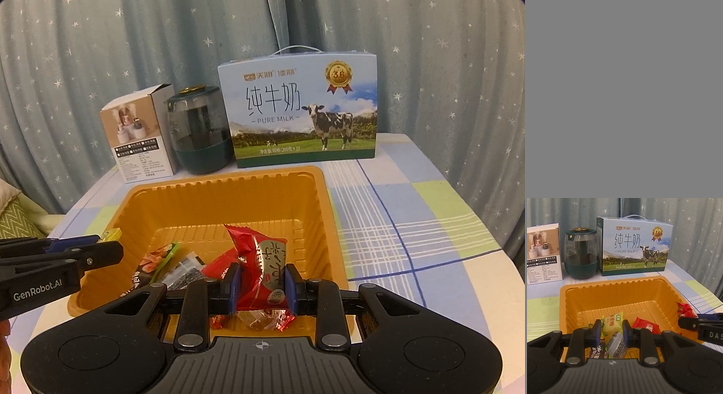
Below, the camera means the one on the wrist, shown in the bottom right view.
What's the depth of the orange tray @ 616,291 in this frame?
31.7 centimeters
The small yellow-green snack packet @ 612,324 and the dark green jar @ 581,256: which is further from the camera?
The dark green jar
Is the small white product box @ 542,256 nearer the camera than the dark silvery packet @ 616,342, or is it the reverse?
The dark silvery packet
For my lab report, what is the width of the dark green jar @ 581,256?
11.0 centimeters
